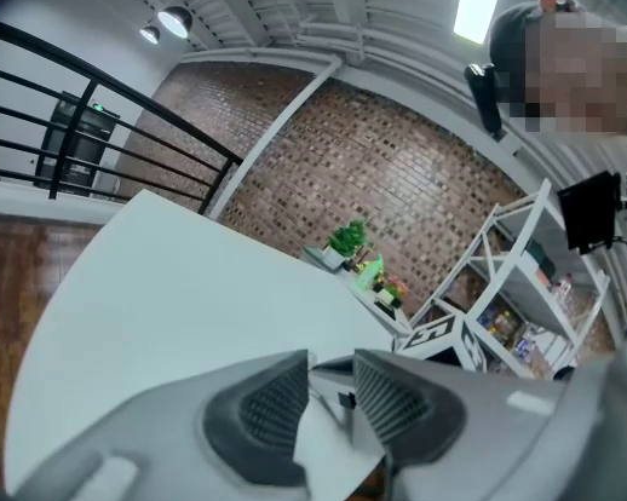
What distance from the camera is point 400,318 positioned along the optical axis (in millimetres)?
968

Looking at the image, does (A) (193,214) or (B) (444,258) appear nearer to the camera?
(A) (193,214)

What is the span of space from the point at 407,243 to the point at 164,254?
1.45 meters

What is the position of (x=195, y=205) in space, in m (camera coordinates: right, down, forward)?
(-1.458, -0.572, 2.027)

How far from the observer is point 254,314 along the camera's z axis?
0.908 feet

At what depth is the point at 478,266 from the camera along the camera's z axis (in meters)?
1.06

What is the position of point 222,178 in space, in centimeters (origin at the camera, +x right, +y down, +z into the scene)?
(-93.0, -73.8, 170.1)

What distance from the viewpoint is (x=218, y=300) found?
0.25 metres

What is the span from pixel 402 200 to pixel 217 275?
1.45 metres

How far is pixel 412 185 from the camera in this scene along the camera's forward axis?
1331 millimetres

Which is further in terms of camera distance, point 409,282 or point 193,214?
point 409,282

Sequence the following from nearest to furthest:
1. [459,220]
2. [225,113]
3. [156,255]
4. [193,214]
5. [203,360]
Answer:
[203,360] < [156,255] < [193,214] < [459,220] < [225,113]

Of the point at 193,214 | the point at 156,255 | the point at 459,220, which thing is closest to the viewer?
the point at 156,255

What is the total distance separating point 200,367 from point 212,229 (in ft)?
1.18

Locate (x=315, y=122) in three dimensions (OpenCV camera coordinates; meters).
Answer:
(0.008, -1.266, 1.608)

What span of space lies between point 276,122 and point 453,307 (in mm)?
2110

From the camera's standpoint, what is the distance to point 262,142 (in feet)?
5.31

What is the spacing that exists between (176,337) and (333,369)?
7.57 inches

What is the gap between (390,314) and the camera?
0.85m

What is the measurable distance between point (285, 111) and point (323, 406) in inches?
82.45

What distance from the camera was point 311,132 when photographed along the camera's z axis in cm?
161.7

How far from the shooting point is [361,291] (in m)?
0.98

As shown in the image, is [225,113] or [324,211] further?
[225,113]
